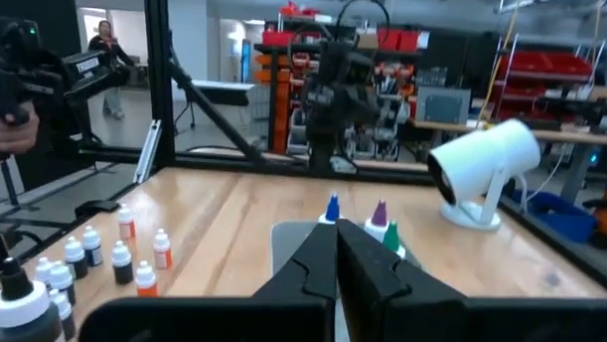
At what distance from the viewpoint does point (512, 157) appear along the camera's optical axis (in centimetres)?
51.1

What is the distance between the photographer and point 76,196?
8.194 feet

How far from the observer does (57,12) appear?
2.536 m

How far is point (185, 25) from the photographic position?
445.7 centimetres

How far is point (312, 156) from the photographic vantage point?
0.740 meters

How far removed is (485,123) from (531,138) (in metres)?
1.843

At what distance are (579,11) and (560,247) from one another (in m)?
5.467

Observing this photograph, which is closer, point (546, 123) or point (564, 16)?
point (546, 123)

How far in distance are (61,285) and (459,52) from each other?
5.005 metres

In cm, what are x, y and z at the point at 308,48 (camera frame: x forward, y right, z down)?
(230.4, 3.6, -86.8)

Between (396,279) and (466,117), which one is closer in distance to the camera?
(396,279)

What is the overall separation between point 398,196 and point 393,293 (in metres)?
0.639

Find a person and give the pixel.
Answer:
(14,136)

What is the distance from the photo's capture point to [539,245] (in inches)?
20.17

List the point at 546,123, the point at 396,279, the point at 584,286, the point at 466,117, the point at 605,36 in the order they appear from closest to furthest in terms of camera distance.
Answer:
the point at 396,279
the point at 584,286
the point at 466,117
the point at 546,123
the point at 605,36

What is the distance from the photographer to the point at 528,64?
146.73 inches

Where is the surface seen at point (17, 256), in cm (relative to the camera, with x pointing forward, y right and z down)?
(37.5, -33.5, 9.9)

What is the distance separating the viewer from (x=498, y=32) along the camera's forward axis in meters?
4.439
